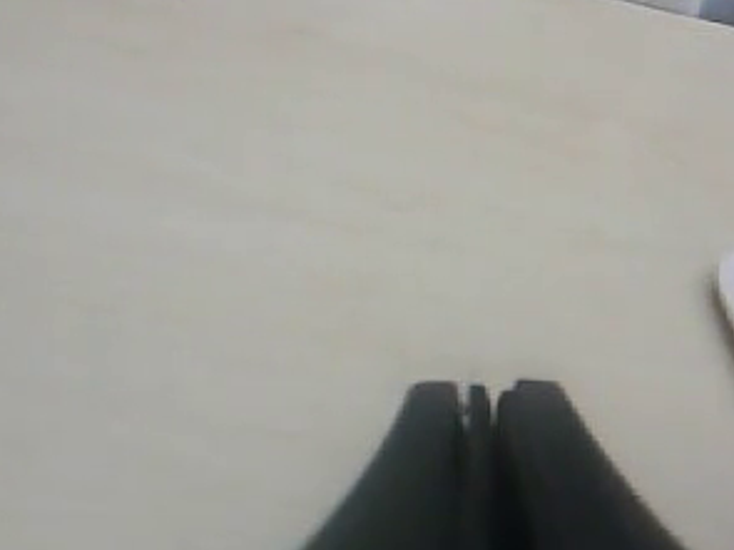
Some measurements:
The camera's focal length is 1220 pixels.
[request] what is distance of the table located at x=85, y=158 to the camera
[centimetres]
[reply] 46.9 centimetres.
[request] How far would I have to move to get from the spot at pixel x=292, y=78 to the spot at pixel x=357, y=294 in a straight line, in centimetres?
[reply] 14.7 centimetres.
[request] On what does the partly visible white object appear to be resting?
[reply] The white object appears to be resting on the pale, light beige surface.
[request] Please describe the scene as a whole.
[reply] A pale, light beige surface with faint wood-like markings fills most of the view. The dark jaws of a gripper extend up from the bottom edge, and part of a white object with a curved edge appears at the right. The image is rather blurry, and the edge of the surface is visible at the top right corner.
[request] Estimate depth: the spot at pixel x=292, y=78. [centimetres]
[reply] 54.8 centimetres.
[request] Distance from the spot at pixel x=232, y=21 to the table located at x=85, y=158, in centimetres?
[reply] 13.6 centimetres.
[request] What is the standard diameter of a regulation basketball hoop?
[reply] The standard inner diameter of a regulation basketball hoop is 18 inches, or about 46 centimetres.
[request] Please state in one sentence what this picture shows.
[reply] The picture shows a dark gripper above a pale, mostly empty surface, with part of a white object visible at the right edge.
